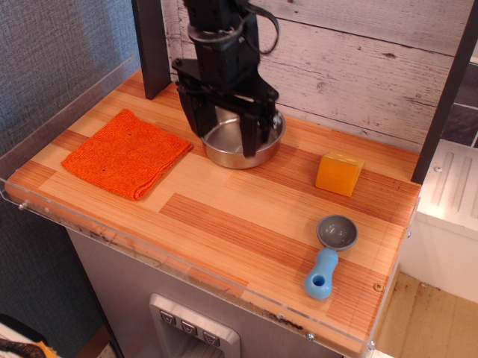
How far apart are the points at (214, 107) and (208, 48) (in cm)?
8.7
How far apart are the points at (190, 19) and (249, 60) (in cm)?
6.0
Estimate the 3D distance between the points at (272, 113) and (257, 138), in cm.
2.5
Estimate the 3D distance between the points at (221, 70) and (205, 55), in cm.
1.6
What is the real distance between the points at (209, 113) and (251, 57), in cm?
7.4
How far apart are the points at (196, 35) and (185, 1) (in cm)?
2.5
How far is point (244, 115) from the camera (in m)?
0.352
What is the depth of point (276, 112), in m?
0.353
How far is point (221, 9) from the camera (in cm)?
30.4
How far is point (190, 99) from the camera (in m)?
0.381
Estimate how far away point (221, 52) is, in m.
0.326
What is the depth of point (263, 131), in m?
0.387
